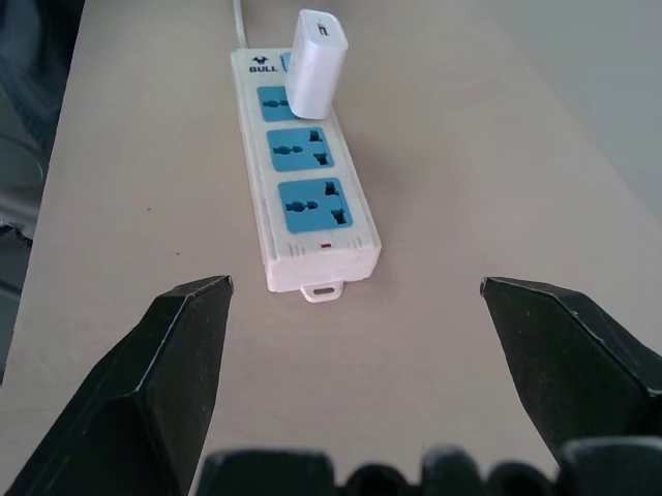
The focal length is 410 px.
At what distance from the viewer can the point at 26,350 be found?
7.55 inches

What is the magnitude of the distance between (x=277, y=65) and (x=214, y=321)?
0.234 m

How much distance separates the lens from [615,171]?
325 millimetres

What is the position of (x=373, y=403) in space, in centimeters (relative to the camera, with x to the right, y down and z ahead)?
(2.4, 7.6, 19.9)

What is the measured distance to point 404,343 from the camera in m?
0.218

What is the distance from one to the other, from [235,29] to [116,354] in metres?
0.364

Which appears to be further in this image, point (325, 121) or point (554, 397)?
point (325, 121)

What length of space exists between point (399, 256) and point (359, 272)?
39 millimetres

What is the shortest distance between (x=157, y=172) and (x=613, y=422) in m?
0.262

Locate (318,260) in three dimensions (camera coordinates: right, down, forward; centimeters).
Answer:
(-0.4, 0.6, 20.2)

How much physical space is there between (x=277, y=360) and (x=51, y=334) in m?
0.111

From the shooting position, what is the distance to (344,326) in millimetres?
220

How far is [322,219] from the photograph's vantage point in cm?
20.9

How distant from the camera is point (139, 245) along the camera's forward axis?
0.757ft

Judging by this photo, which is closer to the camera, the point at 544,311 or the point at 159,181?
the point at 544,311

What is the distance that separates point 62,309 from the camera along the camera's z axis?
205mm

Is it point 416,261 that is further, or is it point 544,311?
point 416,261

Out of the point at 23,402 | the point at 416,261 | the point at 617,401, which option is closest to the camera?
the point at 617,401

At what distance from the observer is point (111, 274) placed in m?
0.219

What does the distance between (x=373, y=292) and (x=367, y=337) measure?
0.027 m

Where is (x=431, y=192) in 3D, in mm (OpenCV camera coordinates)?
(74, -38, 283)

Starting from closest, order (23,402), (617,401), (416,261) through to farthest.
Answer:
(617,401)
(23,402)
(416,261)

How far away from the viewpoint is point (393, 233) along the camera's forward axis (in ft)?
0.849
